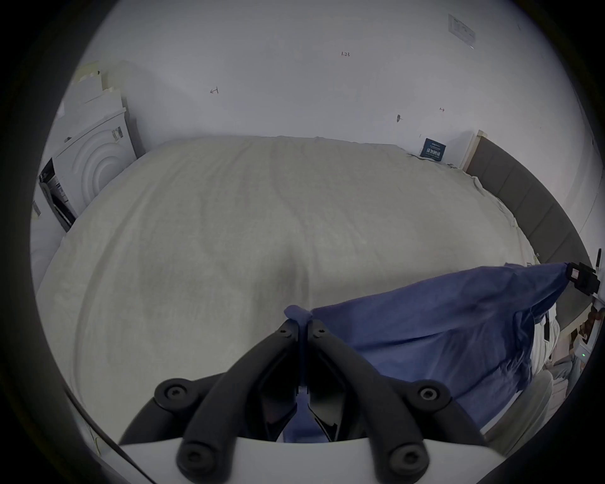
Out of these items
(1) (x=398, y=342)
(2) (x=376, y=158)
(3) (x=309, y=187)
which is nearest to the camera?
(1) (x=398, y=342)

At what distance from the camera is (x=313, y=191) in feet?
1.395

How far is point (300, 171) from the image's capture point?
19.51 inches

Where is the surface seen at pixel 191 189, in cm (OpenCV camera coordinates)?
(-30.1, -14.3, 40.7)

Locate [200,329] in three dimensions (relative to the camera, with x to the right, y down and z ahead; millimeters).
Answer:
(-144, 122, 206)

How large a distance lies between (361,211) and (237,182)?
31.9cm

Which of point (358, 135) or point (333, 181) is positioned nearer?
point (333, 181)

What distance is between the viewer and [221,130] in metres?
0.794

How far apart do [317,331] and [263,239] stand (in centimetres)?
24.4

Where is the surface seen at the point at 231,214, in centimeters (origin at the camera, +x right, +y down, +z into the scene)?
(-15.0, -6.0, 35.2)

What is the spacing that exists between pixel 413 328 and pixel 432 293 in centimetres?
5.1

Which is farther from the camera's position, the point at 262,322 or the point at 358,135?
the point at 358,135

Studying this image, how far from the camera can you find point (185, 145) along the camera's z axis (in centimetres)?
68.3

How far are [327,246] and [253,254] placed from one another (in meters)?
0.130

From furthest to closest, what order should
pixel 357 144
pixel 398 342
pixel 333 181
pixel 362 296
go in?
pixel 357 144 → pixel 333 181 → pixel 362 296 → pixel 398 342

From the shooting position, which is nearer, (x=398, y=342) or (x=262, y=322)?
(x=398, y=342)

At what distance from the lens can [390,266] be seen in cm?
29.9

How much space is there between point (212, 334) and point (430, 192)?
2.311ft

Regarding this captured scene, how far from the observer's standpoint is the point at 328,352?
0.071 meters

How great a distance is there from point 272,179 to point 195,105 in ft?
2.615

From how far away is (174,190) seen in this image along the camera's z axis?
0.404 meters

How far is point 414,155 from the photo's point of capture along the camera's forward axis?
77.2 cm

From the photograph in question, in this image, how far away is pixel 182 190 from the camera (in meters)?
0.403
